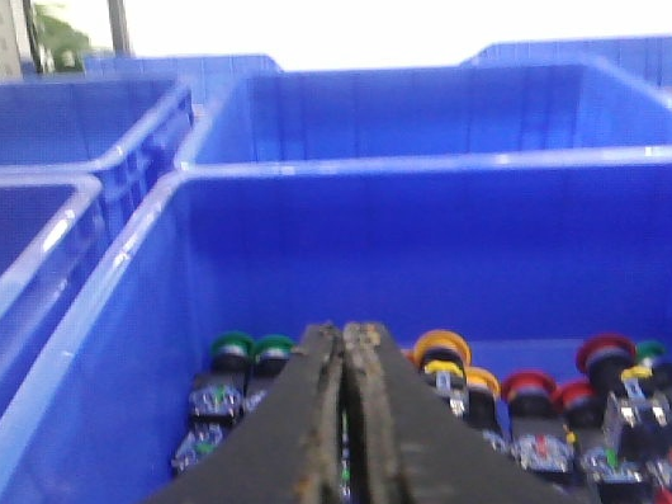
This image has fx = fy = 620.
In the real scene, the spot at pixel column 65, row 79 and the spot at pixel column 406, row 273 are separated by 19.4 inches, point to point.
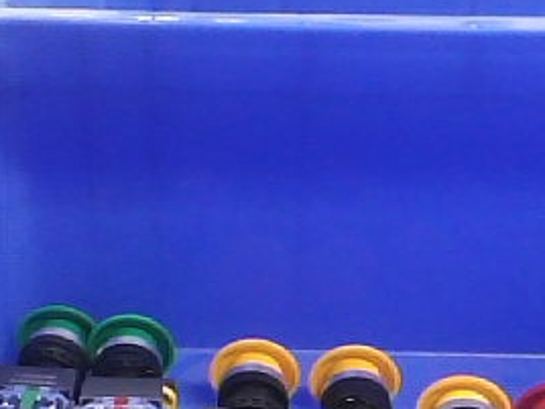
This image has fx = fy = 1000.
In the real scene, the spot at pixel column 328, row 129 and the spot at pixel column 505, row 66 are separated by 3.0 inches, point to point.
